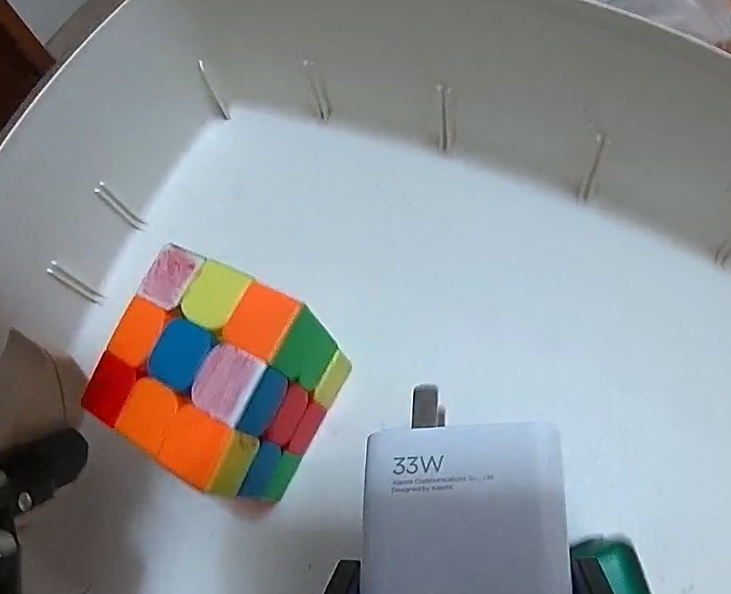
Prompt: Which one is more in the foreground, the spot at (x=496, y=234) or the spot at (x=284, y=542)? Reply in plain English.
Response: The spot at (x=284, y=542) is in front.

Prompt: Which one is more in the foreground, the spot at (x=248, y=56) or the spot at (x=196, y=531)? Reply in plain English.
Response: The spot at (x=196, y=531) is in front.

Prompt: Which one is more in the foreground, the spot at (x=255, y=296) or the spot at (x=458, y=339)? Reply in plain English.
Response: The spot at (x=255, y=296) is in front.

